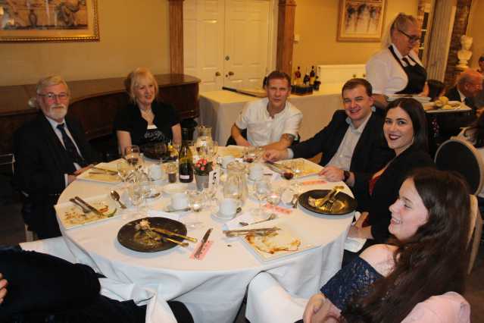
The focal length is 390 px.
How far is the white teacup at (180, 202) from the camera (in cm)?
194.8
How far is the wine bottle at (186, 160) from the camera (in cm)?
230.5
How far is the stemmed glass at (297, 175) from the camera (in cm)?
255.1
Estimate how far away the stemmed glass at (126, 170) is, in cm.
225.0
